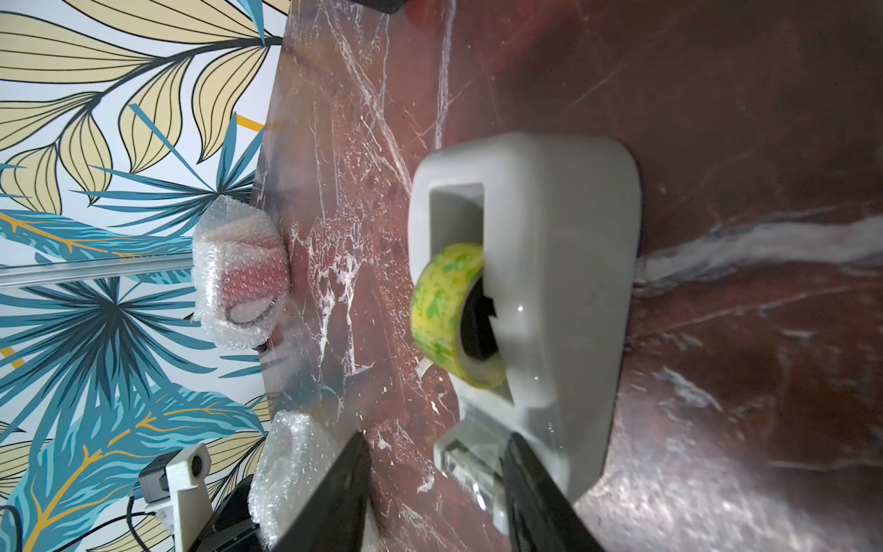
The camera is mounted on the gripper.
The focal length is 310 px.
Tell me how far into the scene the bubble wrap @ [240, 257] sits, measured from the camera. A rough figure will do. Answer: 0.37 meters
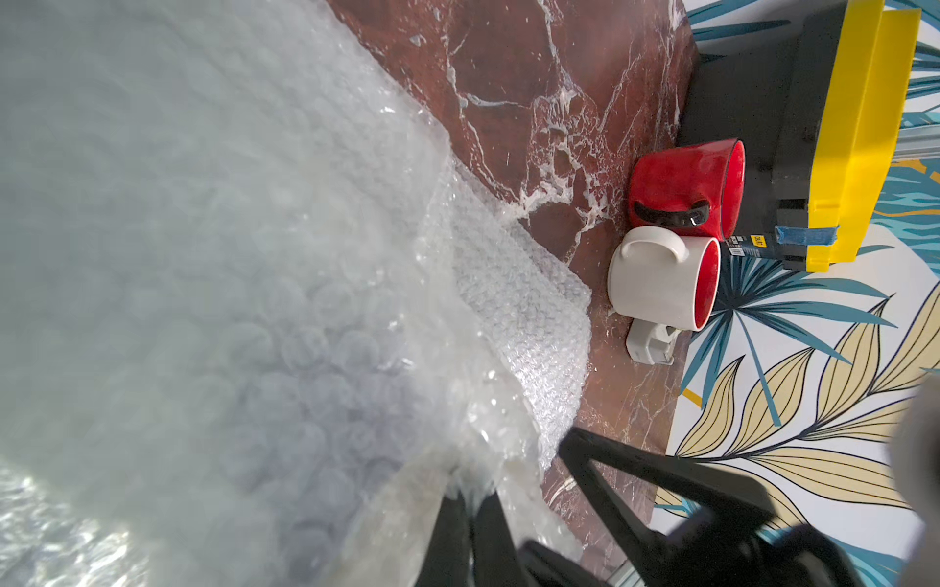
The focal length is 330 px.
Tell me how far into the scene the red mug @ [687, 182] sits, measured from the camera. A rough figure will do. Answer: 0.30 meters
